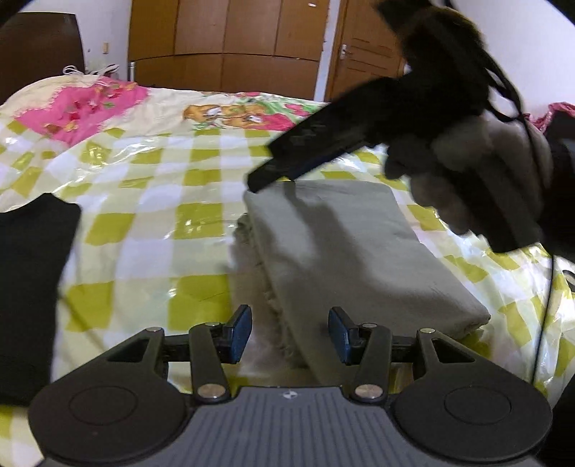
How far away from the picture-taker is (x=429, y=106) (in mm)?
106

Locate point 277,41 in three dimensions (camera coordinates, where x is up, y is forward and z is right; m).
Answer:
(1.745, 1.739, -0.106)

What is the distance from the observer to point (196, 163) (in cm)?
42.0

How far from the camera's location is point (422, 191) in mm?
143

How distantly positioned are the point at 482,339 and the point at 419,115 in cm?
22.6

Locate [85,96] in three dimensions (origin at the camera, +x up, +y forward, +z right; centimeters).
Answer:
(52.7, 59.9, -70.2)

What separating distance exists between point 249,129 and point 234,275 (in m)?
0.474

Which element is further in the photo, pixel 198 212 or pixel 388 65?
pixel 388 65

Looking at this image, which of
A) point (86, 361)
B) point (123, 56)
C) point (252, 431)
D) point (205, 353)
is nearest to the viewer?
point (252, 431)

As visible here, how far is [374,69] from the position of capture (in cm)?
243.1

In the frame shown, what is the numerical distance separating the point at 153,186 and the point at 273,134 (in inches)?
13.01

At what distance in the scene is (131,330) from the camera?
0.179 m

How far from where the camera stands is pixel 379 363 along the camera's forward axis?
7.2 centimetres

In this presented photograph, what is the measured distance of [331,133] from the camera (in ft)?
0.426

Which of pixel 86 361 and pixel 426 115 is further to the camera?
pixel 86 361

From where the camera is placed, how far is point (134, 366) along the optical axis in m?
0.063

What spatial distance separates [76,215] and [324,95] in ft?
9.547

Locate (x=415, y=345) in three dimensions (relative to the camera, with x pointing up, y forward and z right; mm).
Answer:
(-36, 88, 47)

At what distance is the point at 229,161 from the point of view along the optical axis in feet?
1.419

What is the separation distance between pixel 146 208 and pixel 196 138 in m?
0.280

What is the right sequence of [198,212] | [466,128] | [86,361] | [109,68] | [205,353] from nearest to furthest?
1. [205,353]
2. [466,128]
3. [86,361]
4. [198,212]
5. [109,68]

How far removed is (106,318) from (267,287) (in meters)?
0.145
